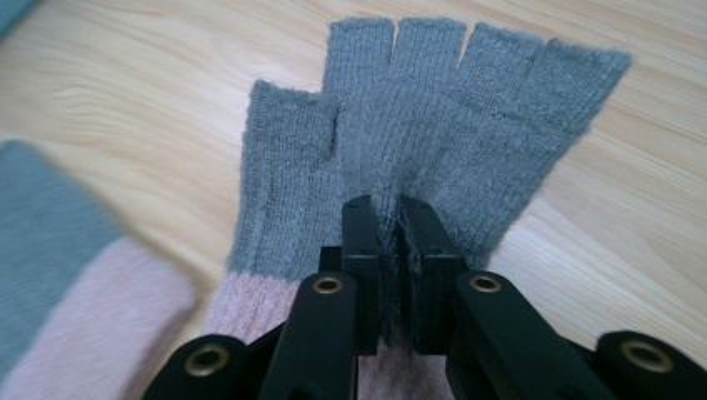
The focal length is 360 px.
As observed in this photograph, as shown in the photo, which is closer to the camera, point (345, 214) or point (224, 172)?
point (345, 214)

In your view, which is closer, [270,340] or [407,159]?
[270,340]

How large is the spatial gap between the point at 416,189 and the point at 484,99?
0.046 m

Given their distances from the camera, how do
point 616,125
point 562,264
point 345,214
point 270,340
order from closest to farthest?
1. point 270,340
2. point 345,214
3. point 562,264
4. point 616,125

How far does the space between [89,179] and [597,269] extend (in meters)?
0.266

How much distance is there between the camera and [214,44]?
22.9 centimetres

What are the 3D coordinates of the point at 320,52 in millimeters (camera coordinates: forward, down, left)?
(221, -90, 20)

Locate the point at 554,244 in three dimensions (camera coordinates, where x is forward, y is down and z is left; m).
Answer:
(0.172, 0.021, -0.096)

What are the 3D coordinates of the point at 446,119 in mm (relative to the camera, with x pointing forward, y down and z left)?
(145, -32, -37)

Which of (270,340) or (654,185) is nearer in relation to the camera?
(270,340)

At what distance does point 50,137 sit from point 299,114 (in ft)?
0.537

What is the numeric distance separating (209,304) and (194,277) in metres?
0.016

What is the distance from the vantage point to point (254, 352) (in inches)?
2.42

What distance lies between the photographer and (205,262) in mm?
180

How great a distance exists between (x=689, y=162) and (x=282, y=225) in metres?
0.206

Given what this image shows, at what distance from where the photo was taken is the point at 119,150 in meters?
0.205

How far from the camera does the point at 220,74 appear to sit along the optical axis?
22.0cm

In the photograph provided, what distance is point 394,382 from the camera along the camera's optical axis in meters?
0.129

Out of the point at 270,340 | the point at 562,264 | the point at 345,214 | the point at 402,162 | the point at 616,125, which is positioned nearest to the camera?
the point at 270,340

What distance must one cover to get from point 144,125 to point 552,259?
0.757 ft

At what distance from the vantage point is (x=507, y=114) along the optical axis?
13.7 cm

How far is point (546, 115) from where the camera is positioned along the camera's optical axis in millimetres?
130

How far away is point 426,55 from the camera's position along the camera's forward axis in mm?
154
